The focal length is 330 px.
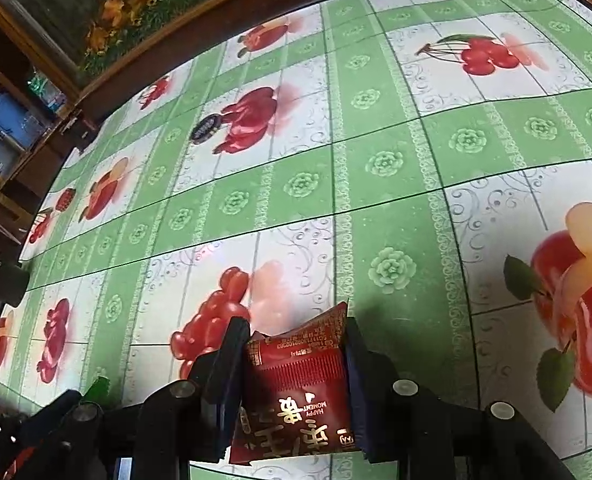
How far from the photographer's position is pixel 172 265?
0.217 m

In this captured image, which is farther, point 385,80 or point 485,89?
point 385,80

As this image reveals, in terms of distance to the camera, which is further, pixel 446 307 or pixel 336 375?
pixel 446 307

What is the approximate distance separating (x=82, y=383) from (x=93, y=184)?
27.6 cm

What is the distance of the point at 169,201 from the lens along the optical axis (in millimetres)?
260

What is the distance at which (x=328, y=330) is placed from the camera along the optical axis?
0.351 ft

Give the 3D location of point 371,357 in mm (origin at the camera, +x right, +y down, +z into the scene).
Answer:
(22, 34, 91)

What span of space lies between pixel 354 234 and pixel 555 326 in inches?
4.26

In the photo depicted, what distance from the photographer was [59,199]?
0.423m

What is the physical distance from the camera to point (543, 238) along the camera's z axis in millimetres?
121

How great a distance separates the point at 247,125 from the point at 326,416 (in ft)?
0.781

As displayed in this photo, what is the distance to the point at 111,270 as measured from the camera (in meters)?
0.252

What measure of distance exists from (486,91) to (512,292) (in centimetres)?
13.8

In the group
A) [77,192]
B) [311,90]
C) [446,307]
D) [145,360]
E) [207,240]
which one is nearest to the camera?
[446,307]

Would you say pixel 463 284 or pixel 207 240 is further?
pixel 207 240

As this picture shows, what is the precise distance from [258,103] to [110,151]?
260 mm

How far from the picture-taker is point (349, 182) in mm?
187

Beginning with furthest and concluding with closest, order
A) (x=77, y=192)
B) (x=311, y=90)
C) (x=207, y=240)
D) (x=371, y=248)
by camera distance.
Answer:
(x=77, y=192) > (x=311, y=90) > (x=207, y=240) > (x=371, y=248)

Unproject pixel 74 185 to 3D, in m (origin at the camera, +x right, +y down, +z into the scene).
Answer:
(-0.335, -0.083, 0.418)

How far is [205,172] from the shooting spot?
25.8 centimetres

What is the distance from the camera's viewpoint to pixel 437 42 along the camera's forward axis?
224mm

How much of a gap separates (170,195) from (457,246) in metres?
0.223

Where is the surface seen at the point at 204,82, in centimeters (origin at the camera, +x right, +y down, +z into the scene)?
(-11.4, -19.8, 37.3)
